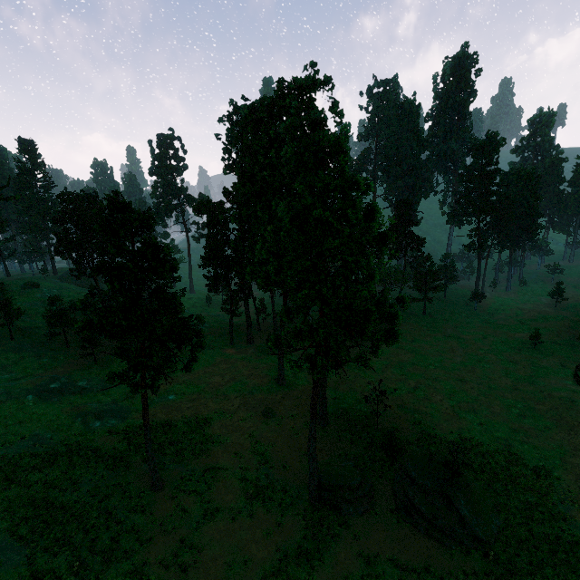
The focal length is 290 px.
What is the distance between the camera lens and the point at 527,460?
28250 mm

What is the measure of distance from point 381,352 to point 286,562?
16.6 m

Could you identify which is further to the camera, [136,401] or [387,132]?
[387,132]

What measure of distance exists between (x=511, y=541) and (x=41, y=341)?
62.7 m

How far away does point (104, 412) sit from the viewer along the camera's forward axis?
3300 centimetres

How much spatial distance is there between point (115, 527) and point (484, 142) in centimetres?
8483

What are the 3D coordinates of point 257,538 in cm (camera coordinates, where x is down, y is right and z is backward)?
(1897, -245, -2211)

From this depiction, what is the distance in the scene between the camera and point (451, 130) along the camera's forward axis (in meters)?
77.1

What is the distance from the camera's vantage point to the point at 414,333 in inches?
2322

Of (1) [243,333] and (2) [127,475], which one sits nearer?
(2) [127,475]

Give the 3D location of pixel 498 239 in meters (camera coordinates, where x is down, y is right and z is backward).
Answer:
(-12.41, 51.55, -71.56)

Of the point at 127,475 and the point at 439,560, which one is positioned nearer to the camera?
the point at 439,560

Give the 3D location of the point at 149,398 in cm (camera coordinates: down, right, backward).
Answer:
(1396, -1805, -3738)

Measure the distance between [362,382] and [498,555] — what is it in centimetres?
2271

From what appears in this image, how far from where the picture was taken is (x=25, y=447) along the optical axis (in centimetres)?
2702

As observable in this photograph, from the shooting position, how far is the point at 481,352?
50.1m

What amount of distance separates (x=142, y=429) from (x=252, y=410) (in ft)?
40.5

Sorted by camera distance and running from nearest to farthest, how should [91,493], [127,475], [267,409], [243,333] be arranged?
[91,493]
[127,475]
[267,409]
[243,333]

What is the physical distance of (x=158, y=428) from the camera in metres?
32.1

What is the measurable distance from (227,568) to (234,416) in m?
15.9

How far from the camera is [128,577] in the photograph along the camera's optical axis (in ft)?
63.5

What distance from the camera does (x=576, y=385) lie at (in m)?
38.9

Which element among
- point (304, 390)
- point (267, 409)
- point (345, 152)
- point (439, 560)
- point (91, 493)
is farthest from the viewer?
point (304, 390)
